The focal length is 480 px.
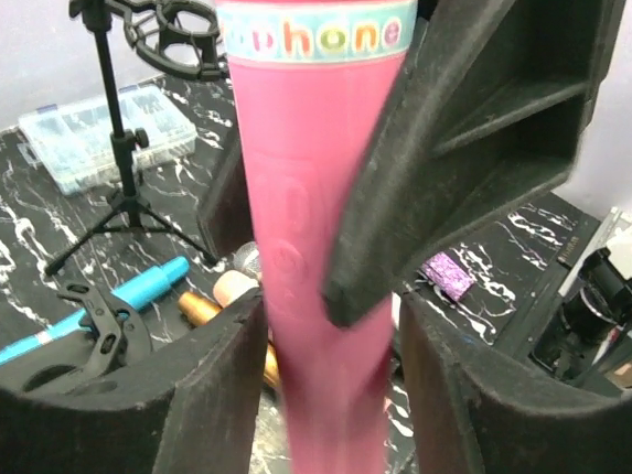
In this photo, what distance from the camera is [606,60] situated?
0.107 metres

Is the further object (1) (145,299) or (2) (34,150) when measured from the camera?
(2) (34,150)

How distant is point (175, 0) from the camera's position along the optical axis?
413mm

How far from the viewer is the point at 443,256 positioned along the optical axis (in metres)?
0.630

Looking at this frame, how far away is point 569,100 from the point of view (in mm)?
111

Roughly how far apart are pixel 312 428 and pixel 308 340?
3.4cm

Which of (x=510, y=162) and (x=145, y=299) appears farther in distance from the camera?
(x=145, y=299)

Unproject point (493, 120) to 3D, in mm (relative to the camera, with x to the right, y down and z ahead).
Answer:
(38, -25, 101)

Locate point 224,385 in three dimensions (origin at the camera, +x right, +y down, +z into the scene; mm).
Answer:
(-17, 28, 92)

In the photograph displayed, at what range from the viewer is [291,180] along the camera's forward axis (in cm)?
9.3

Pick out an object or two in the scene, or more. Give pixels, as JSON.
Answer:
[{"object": "clear plastic case", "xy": [100, 138]}]

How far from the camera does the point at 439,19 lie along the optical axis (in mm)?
87

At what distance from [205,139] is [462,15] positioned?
28.24 inches

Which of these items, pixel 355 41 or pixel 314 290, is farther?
pixel 314 290

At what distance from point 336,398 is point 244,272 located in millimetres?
448

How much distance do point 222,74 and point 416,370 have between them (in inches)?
13.68

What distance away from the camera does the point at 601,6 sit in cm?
9.8

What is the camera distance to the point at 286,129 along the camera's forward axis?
8.8 cm
